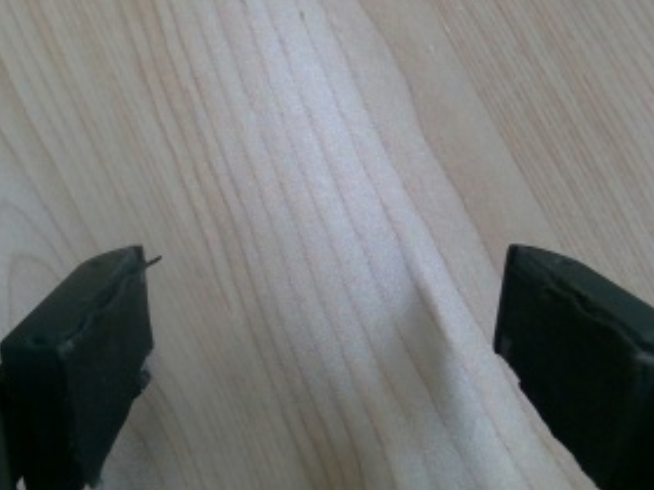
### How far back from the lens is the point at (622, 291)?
8.0 centimetres

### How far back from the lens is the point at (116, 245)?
12.7 centimetres

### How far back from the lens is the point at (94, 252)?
12.6 centimetres

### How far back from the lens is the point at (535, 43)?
15.2 centimetres

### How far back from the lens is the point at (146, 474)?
11.7 centimetres

